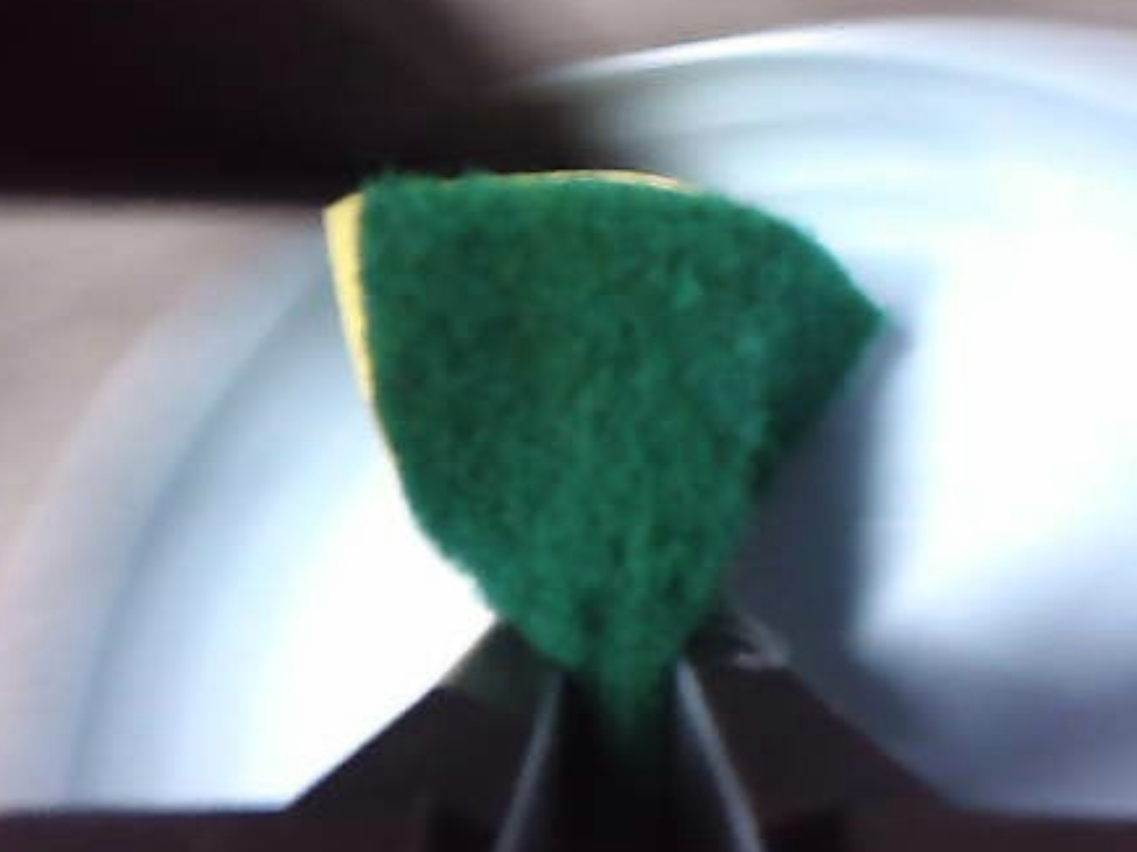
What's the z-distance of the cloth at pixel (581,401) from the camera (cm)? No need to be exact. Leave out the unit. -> 12
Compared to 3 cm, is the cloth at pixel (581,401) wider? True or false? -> True.
